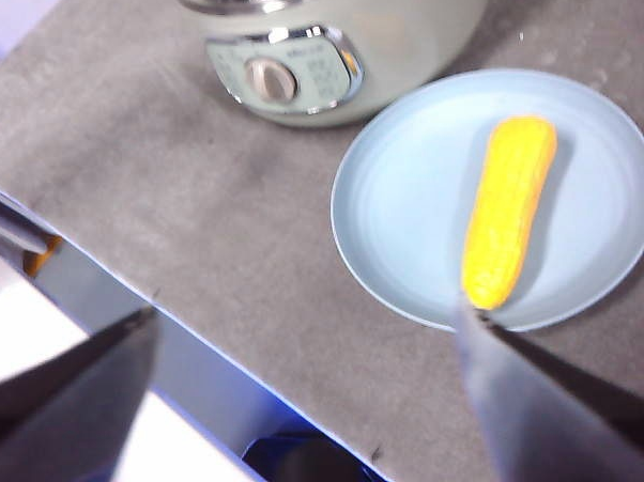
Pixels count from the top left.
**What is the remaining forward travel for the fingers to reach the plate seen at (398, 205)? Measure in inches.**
Roughly 8.7 in ahead of the tips.

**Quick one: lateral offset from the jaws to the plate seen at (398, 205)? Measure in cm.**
Looks like 6.6 cm right.

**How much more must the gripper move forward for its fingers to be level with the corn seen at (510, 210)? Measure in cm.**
Something like 15.4 cm.

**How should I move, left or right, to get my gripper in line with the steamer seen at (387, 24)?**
Right.

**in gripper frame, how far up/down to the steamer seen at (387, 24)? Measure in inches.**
It's 3.2 in up in the gripper's frame.

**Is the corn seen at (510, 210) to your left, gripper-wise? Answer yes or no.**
No.

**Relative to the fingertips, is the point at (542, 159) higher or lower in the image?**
In the image, the point at (542, 159) appears higher than the fingertips.

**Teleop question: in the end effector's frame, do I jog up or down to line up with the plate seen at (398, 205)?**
Move the gripper down.

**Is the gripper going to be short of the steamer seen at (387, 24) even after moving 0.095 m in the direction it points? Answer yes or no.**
Yes.

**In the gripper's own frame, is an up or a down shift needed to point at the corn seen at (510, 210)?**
Go down.

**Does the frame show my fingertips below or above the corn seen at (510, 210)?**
The fingertips appear below the corn seen at (510, 210) in the frame.

